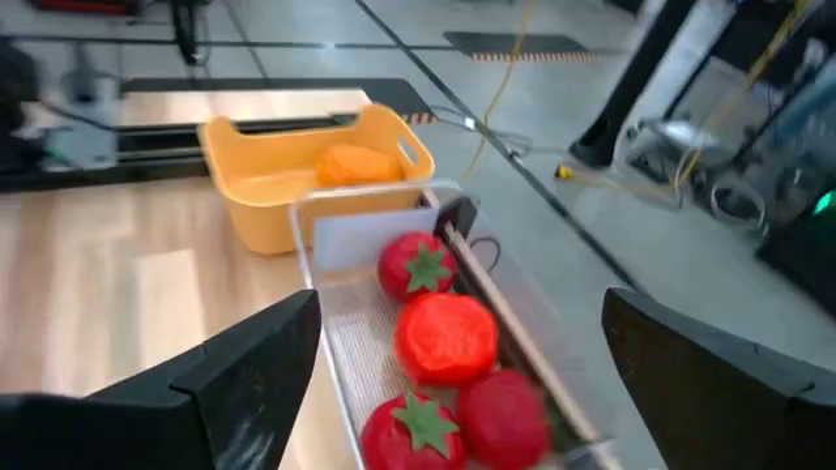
Q: How far up or down in the gripper frame must the TCP shift to be aligned with the red tomato @ 446,330?
A: 12.1 cm down
Q: After going 44 cm forward, am I still short of the red tomato @ 446,330? (yes/no)
A: no
Q: Compute the distance along the gripper's forward axis from the finger tips to the orange-yellow bin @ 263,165.
A: 37.2 cm
Q: Say whether the arm needs to shift left or right to align with the orange-yellow bin.
A: left
